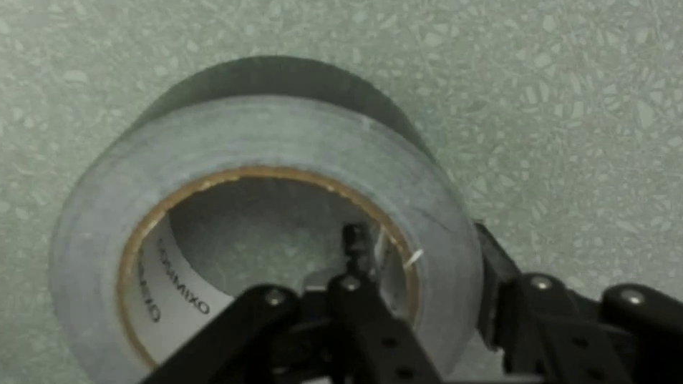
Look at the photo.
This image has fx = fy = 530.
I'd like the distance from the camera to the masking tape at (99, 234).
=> About 12.2 centimetres
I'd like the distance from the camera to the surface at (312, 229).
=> About 18.6 centimetres
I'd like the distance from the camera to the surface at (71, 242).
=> About 12.2 centimetres
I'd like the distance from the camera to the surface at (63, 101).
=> About 16.2 centimetres
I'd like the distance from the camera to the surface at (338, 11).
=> About 15.5 centimetres
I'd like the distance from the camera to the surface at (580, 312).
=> About 12.5 centimetres
